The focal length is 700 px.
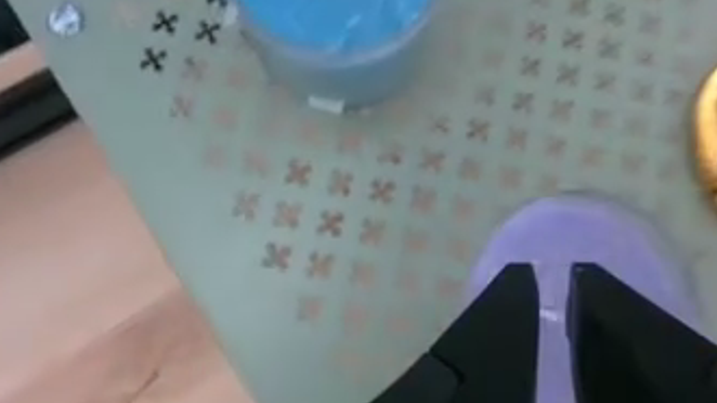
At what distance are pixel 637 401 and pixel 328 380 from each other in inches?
4.75

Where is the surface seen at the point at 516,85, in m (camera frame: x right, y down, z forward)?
(0.045, -0.033, 0.197)

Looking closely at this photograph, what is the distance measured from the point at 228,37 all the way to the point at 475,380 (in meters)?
0.16

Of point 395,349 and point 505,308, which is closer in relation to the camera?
point 505,308

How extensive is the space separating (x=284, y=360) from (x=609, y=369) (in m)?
0.12

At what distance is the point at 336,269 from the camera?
0.616 feet

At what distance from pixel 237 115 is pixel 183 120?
0.01 meters

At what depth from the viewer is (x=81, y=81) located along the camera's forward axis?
0.662ft

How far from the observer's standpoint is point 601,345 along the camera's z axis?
0.08 meters

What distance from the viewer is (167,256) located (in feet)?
0.63

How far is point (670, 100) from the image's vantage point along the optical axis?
194 mm

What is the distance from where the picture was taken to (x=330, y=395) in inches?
7.13

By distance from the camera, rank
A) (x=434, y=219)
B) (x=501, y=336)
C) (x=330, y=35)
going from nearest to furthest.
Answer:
(x=501, y=336)
(x=330, y=35)
(x=434, y=219)

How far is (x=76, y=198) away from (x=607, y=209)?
0.845 ft

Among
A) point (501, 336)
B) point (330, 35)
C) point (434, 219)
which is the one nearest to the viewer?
point (501, 336)

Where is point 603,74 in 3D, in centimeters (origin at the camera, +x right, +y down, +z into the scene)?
(7.2, -3.7, 19.6)

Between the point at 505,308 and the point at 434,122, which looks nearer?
the point at 505,308

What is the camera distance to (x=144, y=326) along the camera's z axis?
0.34 meters

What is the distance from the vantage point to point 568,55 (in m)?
0.20

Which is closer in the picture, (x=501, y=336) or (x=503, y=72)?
(x=501, y=336)

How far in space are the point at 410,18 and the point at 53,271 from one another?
9.59 inches

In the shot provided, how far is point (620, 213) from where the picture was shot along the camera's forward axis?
188mm

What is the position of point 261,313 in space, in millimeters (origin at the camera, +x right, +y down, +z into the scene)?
(-24, 28, 186)
